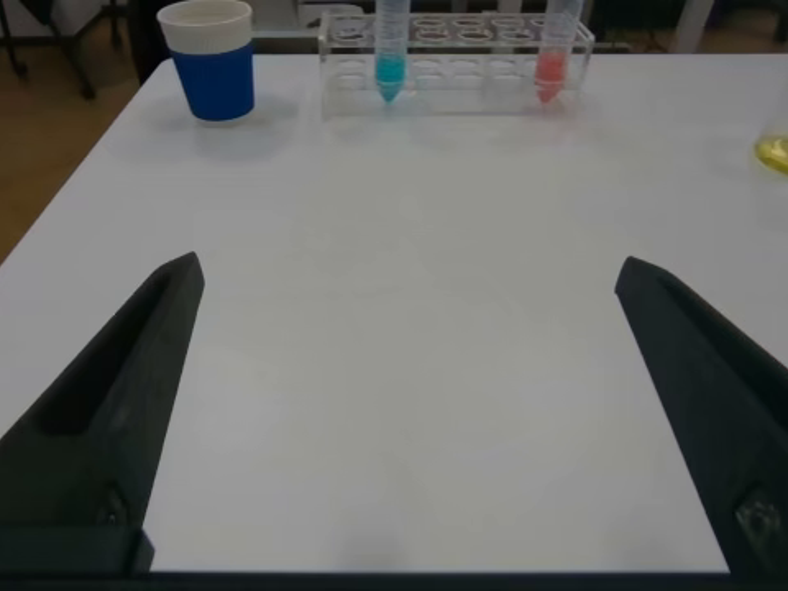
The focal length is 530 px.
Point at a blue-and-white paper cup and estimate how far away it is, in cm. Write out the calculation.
Position in the image: (207, 32)
Edge pixels: (174, 61), (252, 59)
Apparent size = sqrt((252 - 174)^2 + (61 - 59)^2) = 78 px
Physical size: about 6.6 cm
Distance from the camera = focal length * physical size / apparent size = 530 * 6.6 / 78 = 44.8 cm
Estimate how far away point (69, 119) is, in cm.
211.9
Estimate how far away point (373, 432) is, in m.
0.26
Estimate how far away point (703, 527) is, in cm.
22.4
